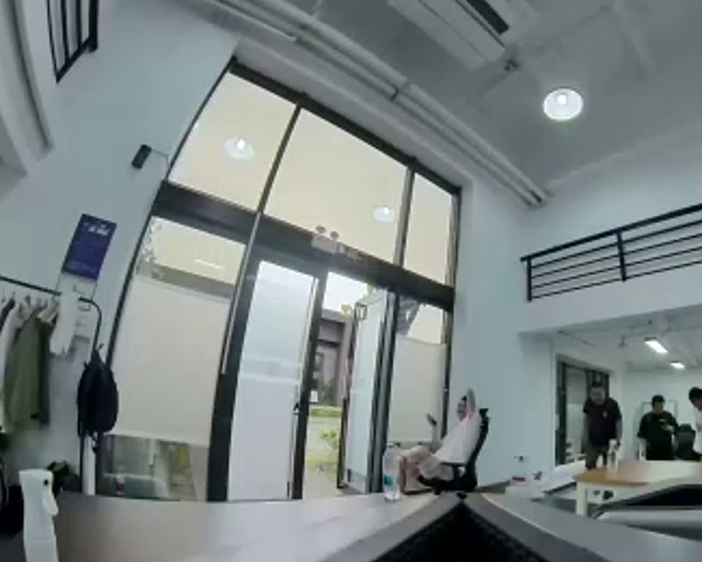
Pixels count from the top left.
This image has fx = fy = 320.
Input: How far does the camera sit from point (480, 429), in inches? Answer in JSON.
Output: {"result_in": 111}
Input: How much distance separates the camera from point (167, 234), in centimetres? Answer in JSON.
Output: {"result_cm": 286}
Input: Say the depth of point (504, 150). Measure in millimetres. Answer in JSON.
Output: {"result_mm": 4798}
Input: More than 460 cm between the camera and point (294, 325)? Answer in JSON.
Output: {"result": false}
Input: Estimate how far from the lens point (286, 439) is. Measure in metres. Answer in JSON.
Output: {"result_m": 2.84}
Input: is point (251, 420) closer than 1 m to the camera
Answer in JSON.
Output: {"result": false}
